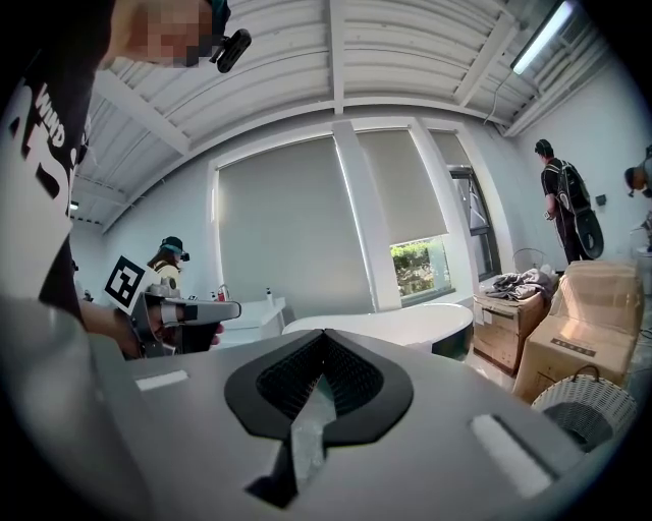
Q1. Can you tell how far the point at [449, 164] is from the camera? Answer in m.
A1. 1.47

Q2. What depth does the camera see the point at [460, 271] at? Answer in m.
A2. 1.32

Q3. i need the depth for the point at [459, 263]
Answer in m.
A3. 1.32

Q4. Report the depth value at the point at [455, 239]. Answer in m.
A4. 1.33

